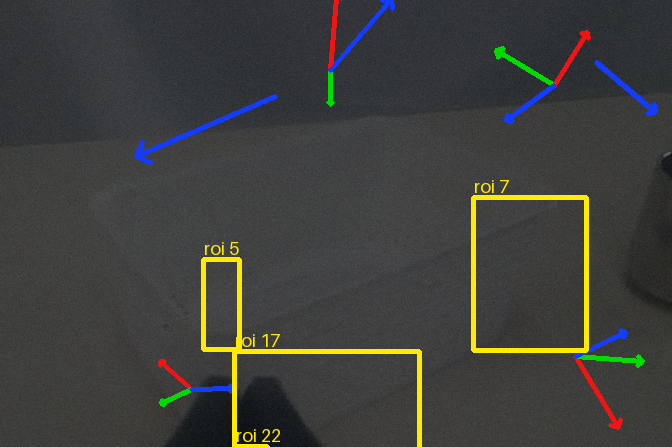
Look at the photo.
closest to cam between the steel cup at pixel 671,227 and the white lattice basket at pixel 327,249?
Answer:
the steel cup
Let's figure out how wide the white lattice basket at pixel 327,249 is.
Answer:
approx. 24.2 cm
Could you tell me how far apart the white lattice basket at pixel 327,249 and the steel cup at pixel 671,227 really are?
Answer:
approx. 21.7 cm
